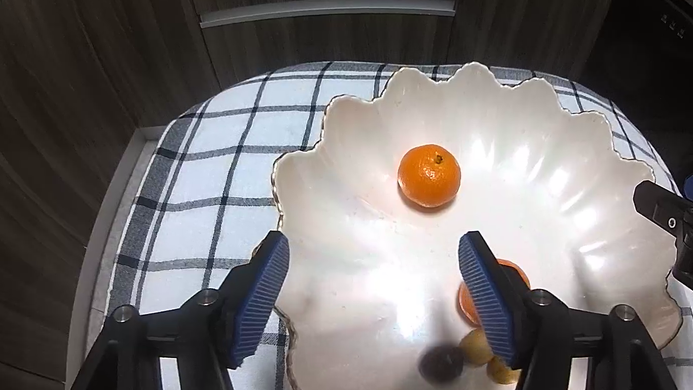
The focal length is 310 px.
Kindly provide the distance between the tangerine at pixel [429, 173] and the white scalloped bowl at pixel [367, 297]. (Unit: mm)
The distance is about 92 mm.
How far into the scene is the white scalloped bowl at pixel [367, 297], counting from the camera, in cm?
Looks like 18.4 cm.
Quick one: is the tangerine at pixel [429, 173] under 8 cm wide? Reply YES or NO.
YES
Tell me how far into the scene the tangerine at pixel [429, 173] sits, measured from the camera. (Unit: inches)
It's about 8.3 in away.
